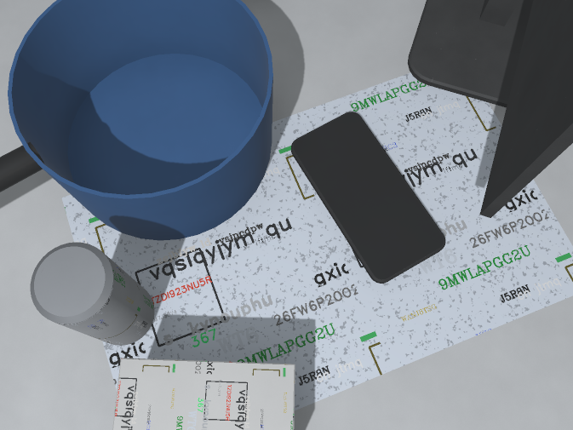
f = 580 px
the depth at the point at 161,177?
Roughly 52.2 cm.
Distance between the phone at 367,197 and the box at 203,412 please
About 23.1 cm, straight-line.
Tell me the distance from the viewpoint to the phone at 367,197.
51.3 cm.
